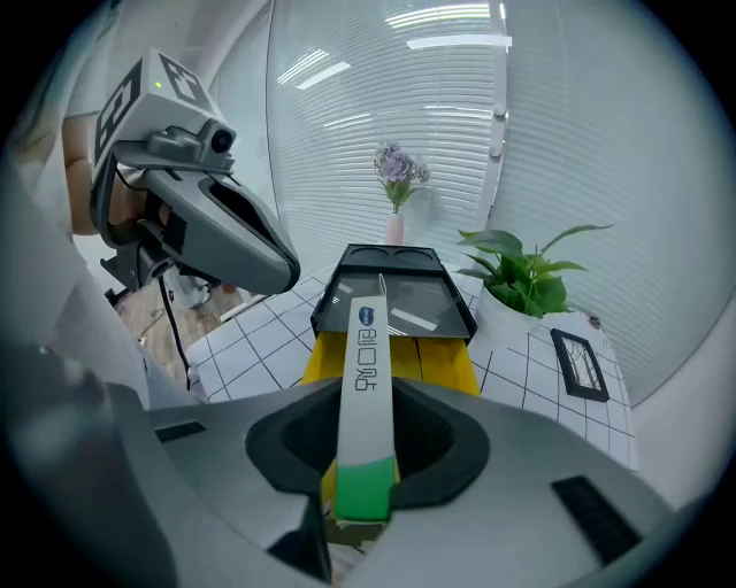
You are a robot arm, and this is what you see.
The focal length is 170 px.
what depth is the small package at pixel <369, 334> at
[A] 0.262 meters
[B] 0.101 meters
[C] 0.162 meters
Answer:
B
Which sits in front relative to the camera, the surface at <370, 436> or the surface at <490, 324>?
[A] the surface at <490, 324>
[B] the surface at <370, 436>
Answer:
B
which is nearer, the surface at <416, 147> or the surface at <416, 360>
[A] the surface at <416, 147>
[B] the surface at <416, 360>
Answer:
B
Along the viewing direction, how far away is the surface at <429, 147>?
[A] 0.204 meters
[B] 0.405 meters
Answer:
B
Quick sanity check: the surface at <482, 310> more than 0.46 meters out from the camera?
[A] Yes
[B] No
Answer:
B
